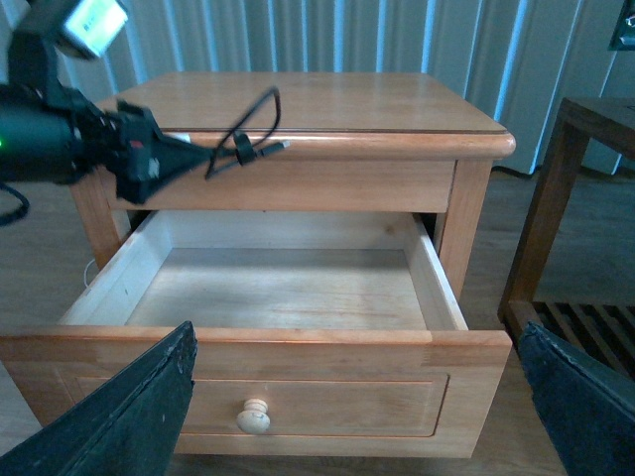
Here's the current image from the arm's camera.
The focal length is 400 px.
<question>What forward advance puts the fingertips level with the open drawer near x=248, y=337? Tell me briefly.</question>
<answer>12.7cm in the pointing direction.</answer>
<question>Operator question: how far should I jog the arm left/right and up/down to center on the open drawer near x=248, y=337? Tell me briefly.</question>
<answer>Roughly 5.6cm to the left and 12.3cm down.</answer>
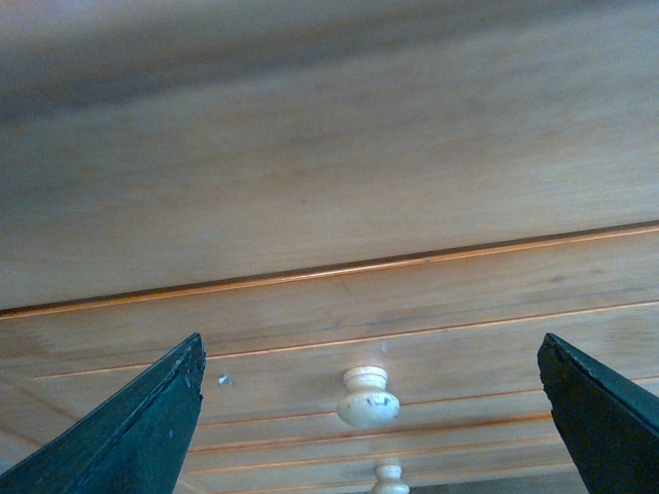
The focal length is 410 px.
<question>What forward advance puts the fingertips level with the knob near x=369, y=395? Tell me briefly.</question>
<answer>3.2cm in the pointing direction.</answer>
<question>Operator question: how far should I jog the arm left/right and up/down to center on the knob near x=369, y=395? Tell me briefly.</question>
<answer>Roughly 0.7cm to the right and 5.6cm down.</answer>
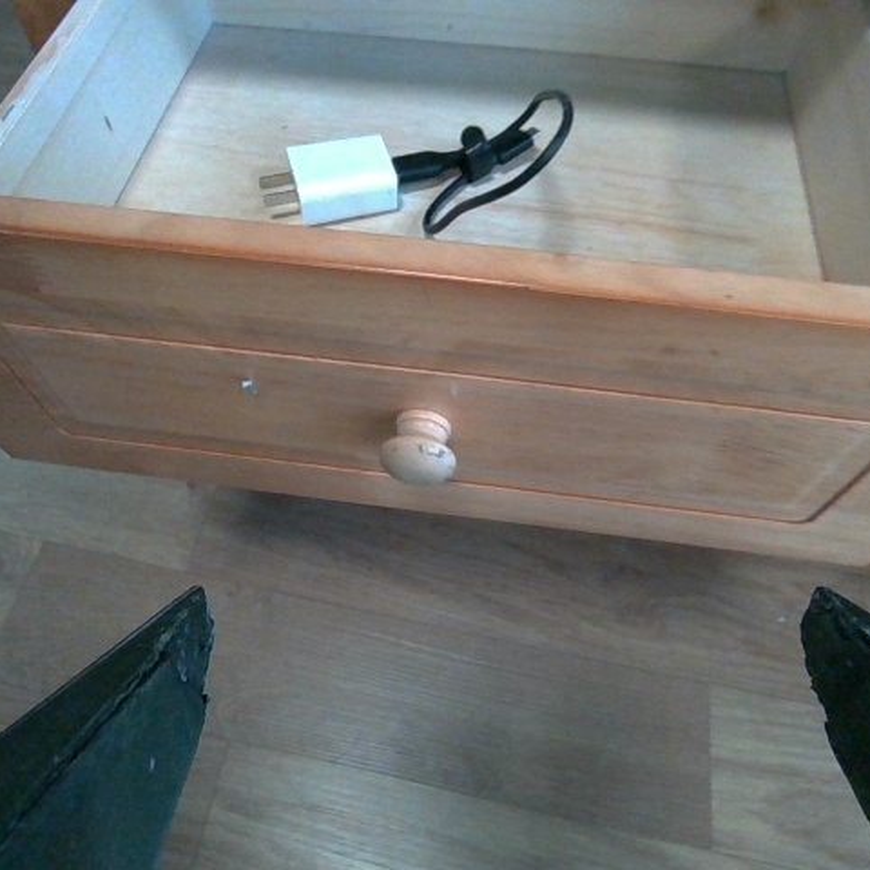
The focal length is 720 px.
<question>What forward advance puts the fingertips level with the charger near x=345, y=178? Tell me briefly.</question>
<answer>26.2cm in the pointing direction.</answer>
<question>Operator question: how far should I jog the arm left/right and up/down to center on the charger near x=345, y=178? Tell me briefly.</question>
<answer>Roughly 4.9cm to the left and 1.1cm up.</answer>
